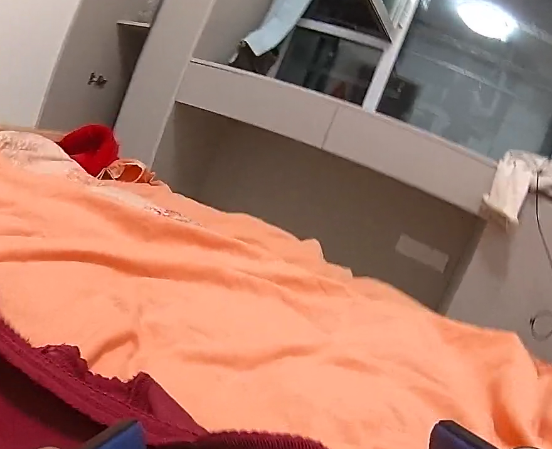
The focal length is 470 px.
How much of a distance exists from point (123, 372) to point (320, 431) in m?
0.12

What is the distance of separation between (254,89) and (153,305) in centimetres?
161.1

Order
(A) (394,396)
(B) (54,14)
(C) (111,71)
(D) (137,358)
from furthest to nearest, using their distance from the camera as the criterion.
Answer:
1. (C) (111,71)
2. (B) (54,14)
3. (A) (394,396)
4. (D) (137,358)

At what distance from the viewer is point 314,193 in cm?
225.2

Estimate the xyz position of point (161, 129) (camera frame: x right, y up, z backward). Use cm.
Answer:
(-49.2, 42.3, -195.7)

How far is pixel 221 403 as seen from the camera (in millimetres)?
248

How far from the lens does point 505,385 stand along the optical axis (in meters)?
0.35

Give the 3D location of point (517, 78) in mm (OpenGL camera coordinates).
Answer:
(1297, 863, -2234)

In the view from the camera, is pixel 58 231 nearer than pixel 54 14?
Yes

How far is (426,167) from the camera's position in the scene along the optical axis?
1615 millimetres

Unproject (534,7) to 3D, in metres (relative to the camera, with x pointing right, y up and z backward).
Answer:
(1.423, 1.313, -2.156)

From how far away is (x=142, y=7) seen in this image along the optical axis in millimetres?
2177

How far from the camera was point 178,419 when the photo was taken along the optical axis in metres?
0.19

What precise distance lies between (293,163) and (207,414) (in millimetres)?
2087

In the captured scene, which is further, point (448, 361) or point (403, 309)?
point (403, 309)

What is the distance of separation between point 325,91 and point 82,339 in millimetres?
2421

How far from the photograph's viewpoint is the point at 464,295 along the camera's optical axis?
1550 mm

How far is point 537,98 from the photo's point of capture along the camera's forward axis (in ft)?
7.23

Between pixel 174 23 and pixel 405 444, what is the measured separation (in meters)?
2.06

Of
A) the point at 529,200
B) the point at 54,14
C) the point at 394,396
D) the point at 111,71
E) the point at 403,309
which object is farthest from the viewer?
the point at 111,71

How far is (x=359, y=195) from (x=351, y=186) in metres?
0.06

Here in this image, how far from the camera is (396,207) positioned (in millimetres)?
2134

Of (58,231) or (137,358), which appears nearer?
(137,358)
